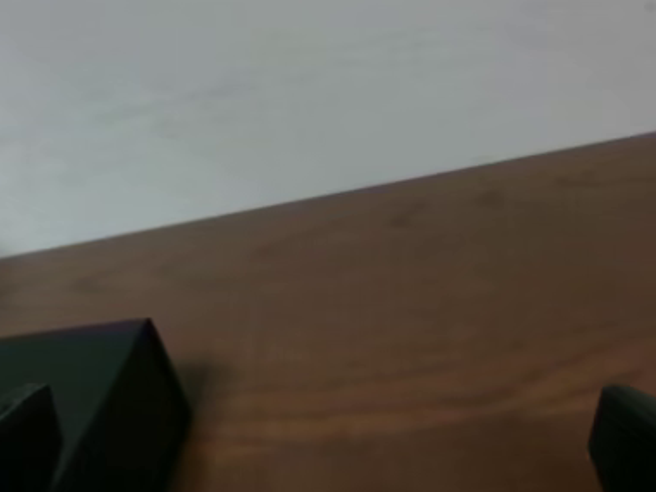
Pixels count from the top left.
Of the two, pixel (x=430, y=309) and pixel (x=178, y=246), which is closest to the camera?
pixel (x=430, y=309)
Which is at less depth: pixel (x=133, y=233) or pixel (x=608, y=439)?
pixel (x=608, y=439)
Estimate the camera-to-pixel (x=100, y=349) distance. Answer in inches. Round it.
13 inches
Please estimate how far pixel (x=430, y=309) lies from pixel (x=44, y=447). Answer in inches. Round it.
14 inches
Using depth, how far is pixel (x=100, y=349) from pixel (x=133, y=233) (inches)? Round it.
14 inches
